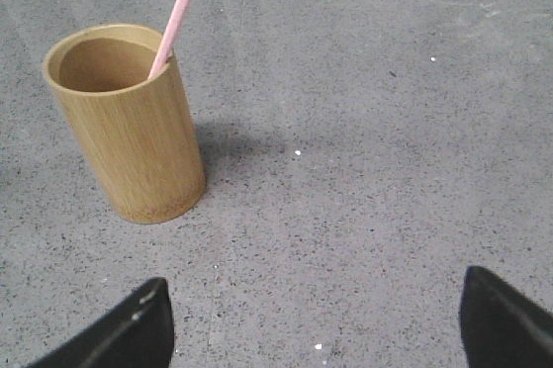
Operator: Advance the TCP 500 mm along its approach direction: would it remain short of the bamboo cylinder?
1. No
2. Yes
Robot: 1
